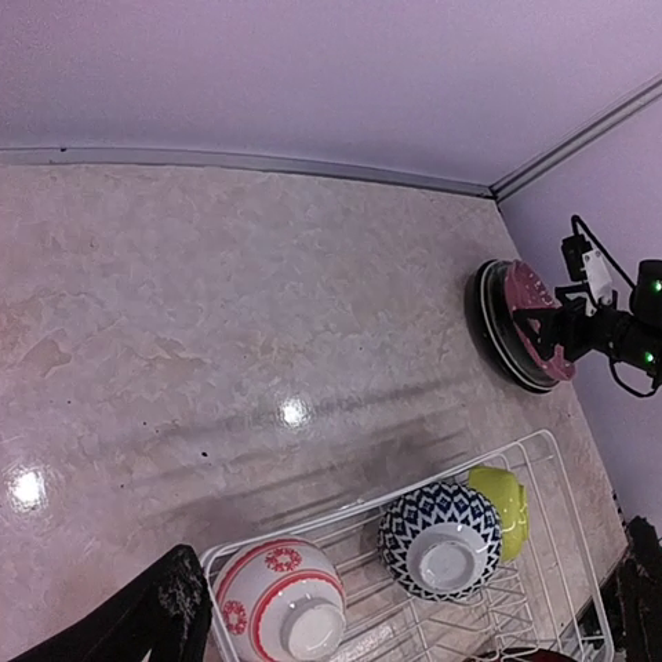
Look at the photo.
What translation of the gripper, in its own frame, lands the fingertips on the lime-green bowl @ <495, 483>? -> 0.090 meters right / 0.245 meters down / 0.281 meters forward.
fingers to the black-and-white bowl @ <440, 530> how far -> Approximately 0.306 meters.
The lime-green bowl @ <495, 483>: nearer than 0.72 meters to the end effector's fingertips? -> yep
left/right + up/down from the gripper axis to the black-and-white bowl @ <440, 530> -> 0.030 meters right / 0.225 meters down.
